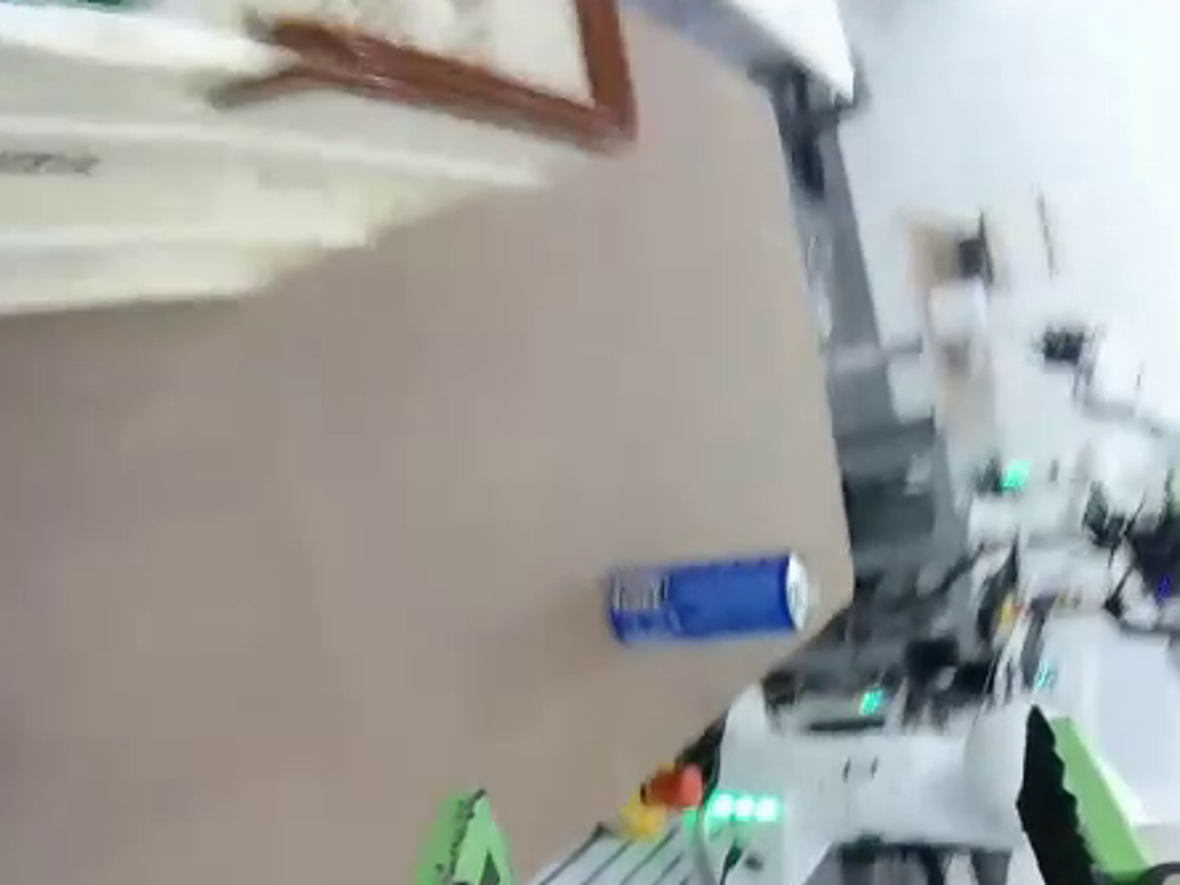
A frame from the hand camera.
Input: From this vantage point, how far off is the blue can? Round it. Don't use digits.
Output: Sixty-one centimetres.
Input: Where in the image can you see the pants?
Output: No pants in view.
